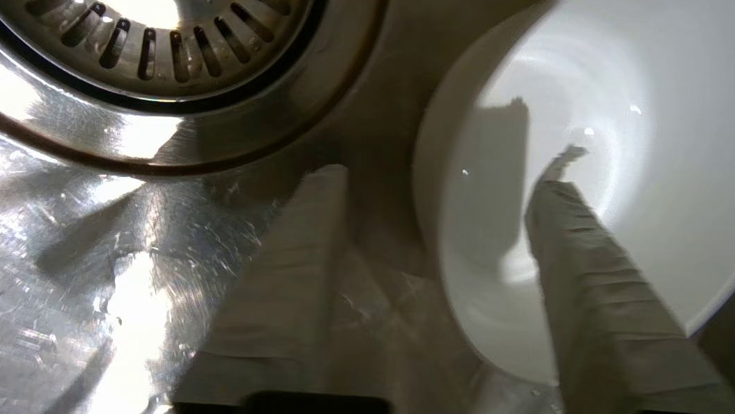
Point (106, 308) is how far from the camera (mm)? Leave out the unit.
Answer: 143
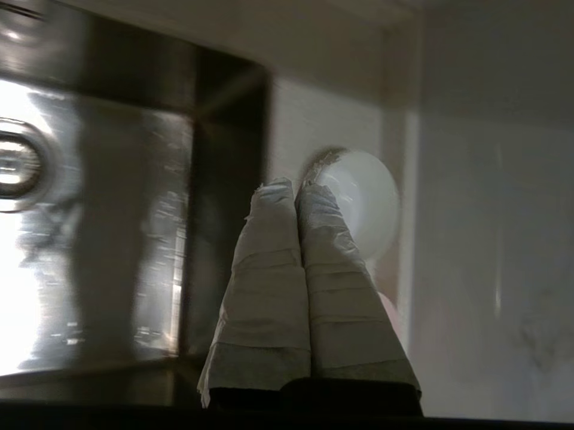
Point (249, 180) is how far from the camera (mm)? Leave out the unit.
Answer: 463
